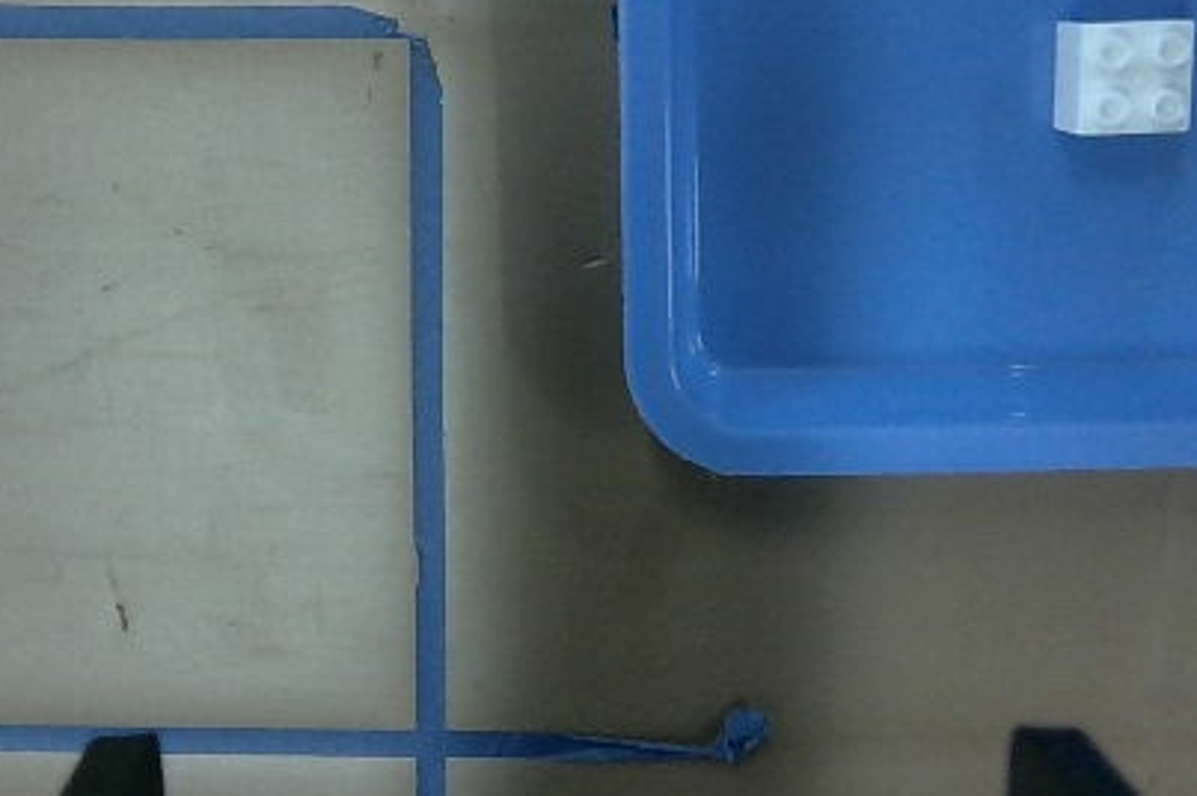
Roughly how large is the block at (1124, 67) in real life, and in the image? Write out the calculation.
Physical size: about 3.2 cm
Endpoints: (1124, 22), (1124, 135)
Size in the image = 135 - 22 = 113 px
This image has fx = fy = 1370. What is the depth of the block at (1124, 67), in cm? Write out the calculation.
Depth = focal length * physical size / size in the image = 1370 * 3.2 / 113 = 38.8 cm
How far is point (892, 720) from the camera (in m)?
0.46
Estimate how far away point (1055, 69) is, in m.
0.41
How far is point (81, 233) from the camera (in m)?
0.43
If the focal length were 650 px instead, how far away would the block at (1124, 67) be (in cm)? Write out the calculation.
Depth = focal length * physical size / size in the image = 650 * 3.2 / 113 = 18.4 cm
